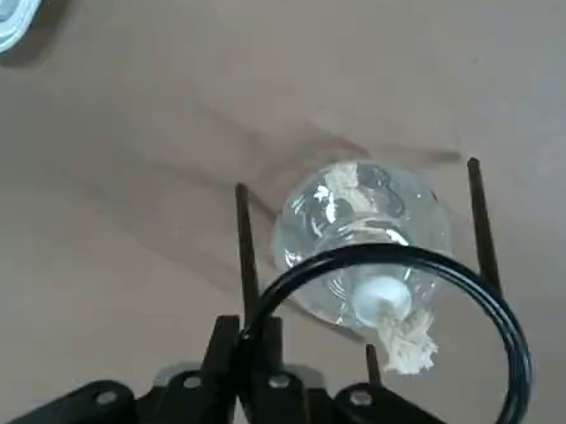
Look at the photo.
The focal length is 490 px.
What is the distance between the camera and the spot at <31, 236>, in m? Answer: 0.269 m
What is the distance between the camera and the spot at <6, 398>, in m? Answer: 0.302 m
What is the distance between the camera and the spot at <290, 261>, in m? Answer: 0.253 m
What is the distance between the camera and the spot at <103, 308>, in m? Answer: 0.281 m
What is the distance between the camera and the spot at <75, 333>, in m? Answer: 0.287 m
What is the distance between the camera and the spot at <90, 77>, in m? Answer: 0.241 m
